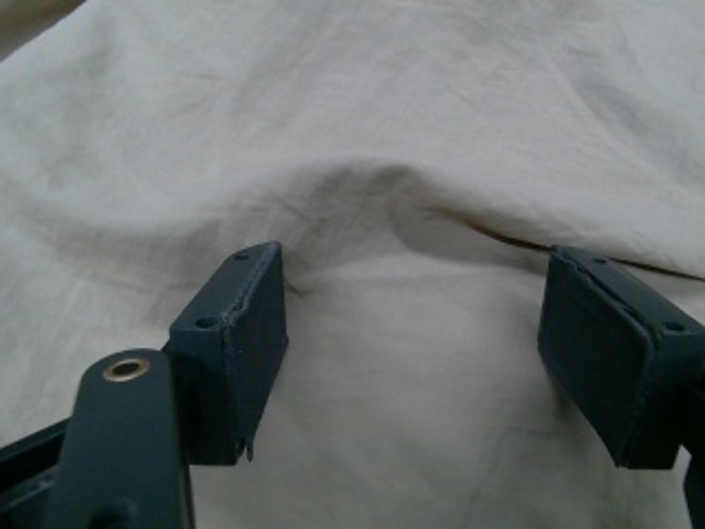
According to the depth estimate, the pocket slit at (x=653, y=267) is 100 mm from the camera.
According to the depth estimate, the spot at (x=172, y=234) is 114 mm from the camera.
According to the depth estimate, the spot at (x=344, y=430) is 104 mm from the camera.
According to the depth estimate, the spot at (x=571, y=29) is 153 mm from the camera.
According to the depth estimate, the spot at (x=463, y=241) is 112 mm from the camera.
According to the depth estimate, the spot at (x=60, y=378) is 124 mm from the camera.
